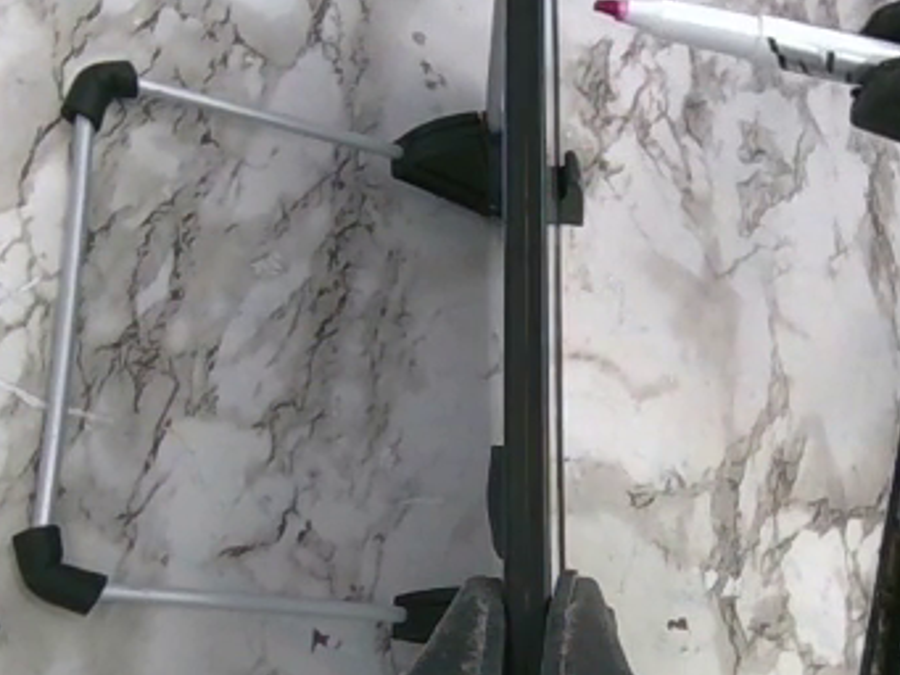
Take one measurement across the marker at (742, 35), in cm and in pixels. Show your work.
True size ≈ 6.1 cm
Endpoints: (594, 4), (878, 65)
Size in the image = √((878 - 594)² + (65 - 4)²) = 290 px
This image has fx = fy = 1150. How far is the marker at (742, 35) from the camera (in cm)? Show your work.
Distance from the camera = focal length · true size / size in the image = 1150 · 6.1 / 290 = 24.2 cm
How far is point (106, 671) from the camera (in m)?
0.283
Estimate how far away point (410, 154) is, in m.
0.384
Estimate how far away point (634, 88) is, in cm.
48.4
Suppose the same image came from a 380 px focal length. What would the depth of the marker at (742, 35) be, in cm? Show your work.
Distance from the camera = focal length · true size / size in the image = 380 · 6.1 / 290 = 8.0 cm
